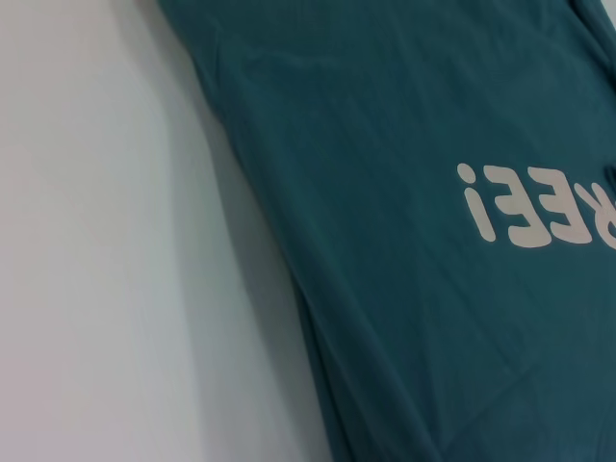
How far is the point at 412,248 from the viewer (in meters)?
0.282

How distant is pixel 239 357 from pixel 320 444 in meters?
0.045

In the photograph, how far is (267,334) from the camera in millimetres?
236

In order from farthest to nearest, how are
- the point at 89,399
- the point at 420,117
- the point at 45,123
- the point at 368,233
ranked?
1. the point at 420,117
2. the point at 368,233
3. the point at 45,123
4. the point at 89,399

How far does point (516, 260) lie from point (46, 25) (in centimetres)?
25.5

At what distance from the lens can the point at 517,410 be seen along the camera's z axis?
0.869ft

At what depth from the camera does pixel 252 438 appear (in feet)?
0.701

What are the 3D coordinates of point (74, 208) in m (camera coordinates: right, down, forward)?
(-0.085, -0.010, 0.220)

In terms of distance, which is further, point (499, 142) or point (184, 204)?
point (499, 142)

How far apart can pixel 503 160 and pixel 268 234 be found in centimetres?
17.4

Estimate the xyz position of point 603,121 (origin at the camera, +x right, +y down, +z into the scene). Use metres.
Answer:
(0.226, -0.085, 0.444)

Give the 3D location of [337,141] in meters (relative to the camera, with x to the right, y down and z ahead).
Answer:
(0.018, -0.047, 0.296)

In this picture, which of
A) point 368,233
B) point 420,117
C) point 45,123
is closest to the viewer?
point 45,123

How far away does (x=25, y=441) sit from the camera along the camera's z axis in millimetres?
179

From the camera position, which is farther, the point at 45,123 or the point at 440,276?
the point at 440,276

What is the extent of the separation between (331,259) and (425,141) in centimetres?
11.3

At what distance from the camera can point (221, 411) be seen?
0.698 ft

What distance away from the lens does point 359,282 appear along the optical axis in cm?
25.8

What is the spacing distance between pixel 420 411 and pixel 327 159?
4.87 inches

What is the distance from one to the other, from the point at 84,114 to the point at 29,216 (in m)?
0.053

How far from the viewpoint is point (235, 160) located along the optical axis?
0.884ft

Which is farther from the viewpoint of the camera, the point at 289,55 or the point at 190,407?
the point at 289,55

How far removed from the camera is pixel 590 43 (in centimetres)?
50.3
